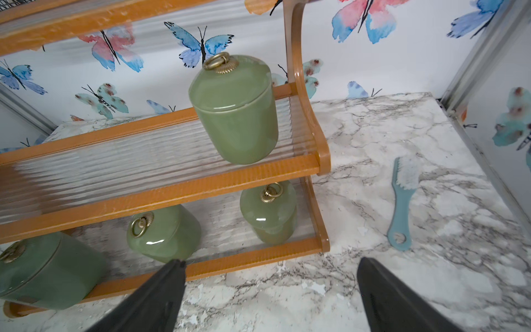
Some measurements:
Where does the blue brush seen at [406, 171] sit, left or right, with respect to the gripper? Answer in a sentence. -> Compared with the jaws, the blue brush is off to the right.
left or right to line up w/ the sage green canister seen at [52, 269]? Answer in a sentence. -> To center on the sage green canister seen at [52, 269], the arm must translate left.
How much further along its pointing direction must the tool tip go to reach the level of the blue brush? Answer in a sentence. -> The forward offset of the blue brush from the gripper's fingertips along the gripper's pointing direction is 22.6 centimetres.
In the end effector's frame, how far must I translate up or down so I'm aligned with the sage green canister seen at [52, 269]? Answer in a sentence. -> The up/down offset of the sage green canister seen at [52, 269] from the tool axis, in the end effector's frame, is 12.5 centimetres down.
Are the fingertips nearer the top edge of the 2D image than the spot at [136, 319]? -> Yes.
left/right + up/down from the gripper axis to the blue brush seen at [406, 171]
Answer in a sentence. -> The alignment correction needed for the blue brush seen at [406, 171] in the tool frame is 24.2 centimetres right and 6.6 centimetres down.
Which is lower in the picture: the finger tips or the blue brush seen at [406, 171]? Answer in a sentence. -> The finger tips are lower in the picture.
